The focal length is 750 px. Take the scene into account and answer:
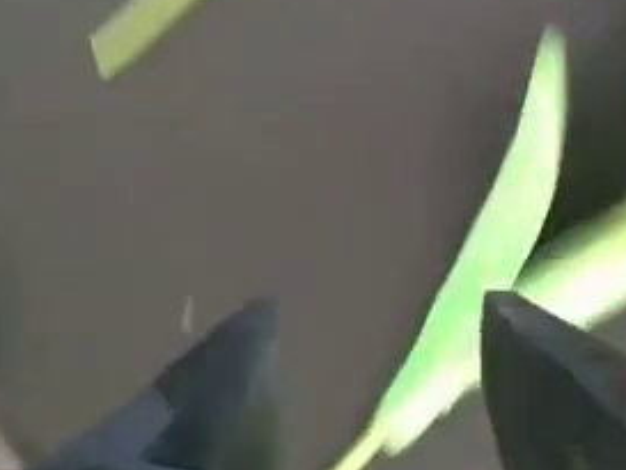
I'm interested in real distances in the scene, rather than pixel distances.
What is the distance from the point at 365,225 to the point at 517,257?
0.134 feet

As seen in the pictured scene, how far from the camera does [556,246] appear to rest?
17.7cm

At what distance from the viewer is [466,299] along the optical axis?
18.8 centimetres

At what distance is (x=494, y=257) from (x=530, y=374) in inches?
3.75

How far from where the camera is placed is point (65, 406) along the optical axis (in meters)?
0.271

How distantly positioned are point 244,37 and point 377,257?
67mm

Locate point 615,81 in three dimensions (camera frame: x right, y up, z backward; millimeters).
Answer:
(66, 34, -160)

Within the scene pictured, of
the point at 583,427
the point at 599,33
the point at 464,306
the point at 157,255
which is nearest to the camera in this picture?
the point at 583,427

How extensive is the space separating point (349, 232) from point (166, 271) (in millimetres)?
63

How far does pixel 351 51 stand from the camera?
0.598ft

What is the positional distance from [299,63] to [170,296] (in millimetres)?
86

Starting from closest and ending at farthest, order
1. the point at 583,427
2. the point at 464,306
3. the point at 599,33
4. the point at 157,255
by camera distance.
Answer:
the point at 583,427 → the point at 599,33 → the point at 464,306 → the point at 157,255

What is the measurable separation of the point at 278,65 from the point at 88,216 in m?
0.085

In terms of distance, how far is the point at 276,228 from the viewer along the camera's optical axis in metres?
0.209

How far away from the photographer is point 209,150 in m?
0.209

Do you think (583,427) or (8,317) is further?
(8,317)

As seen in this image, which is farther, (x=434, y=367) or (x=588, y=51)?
(x=434, y=367)

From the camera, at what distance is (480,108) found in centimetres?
17.4

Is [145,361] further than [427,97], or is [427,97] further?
[145,361]

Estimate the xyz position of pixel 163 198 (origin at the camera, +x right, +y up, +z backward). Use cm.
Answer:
(-4.4, 1.1, -22.1)

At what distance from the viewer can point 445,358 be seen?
0.198 meters

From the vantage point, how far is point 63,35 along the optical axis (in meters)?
0.216

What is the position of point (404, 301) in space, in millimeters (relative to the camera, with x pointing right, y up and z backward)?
(25, -17, -200)
